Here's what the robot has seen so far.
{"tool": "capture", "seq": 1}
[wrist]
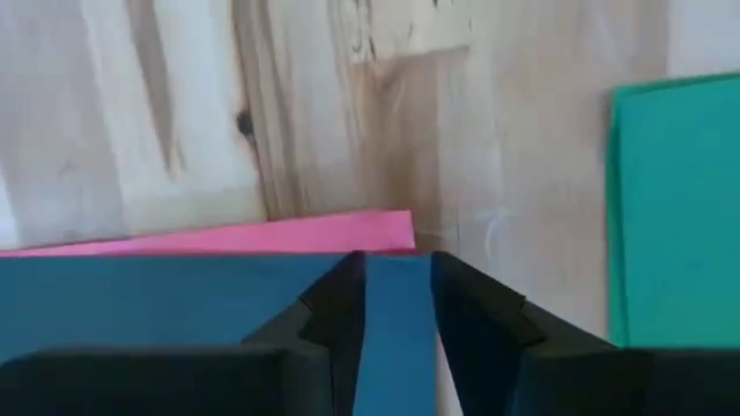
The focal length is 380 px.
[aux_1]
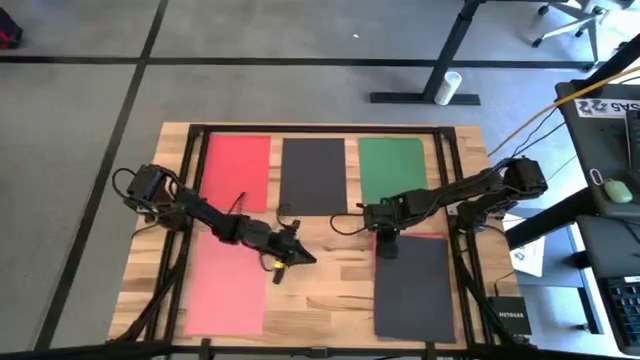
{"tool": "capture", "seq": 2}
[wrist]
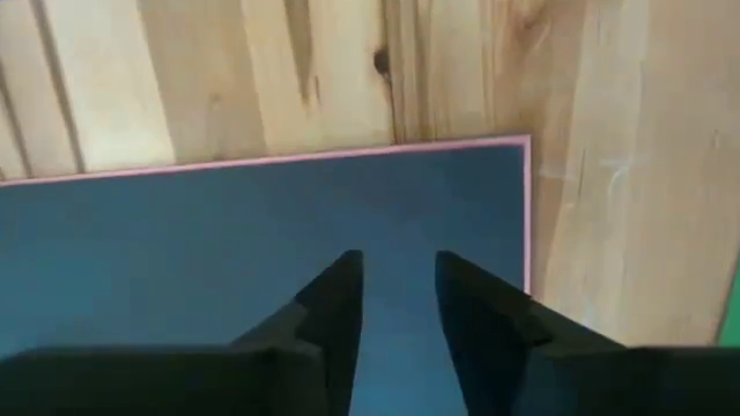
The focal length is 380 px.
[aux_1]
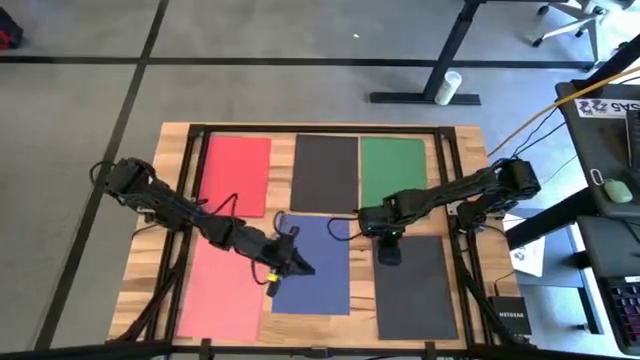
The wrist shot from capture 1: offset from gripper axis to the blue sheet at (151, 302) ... Left by 3.5 in, then down by 0.9 in
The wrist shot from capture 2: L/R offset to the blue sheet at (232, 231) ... Left by 2.7 in
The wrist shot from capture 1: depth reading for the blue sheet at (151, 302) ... 5.3 in
